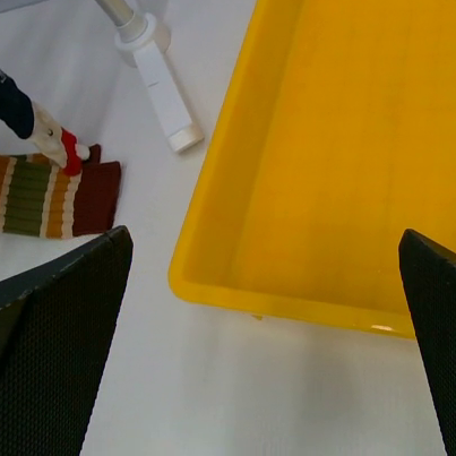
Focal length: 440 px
The side offset from the fingertips to the yellow tray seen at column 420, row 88 works out to 12.2 cm right.
Projected onto the approach axis, the distance from the fingertips to the yellow tray comes to 20.8 cm.
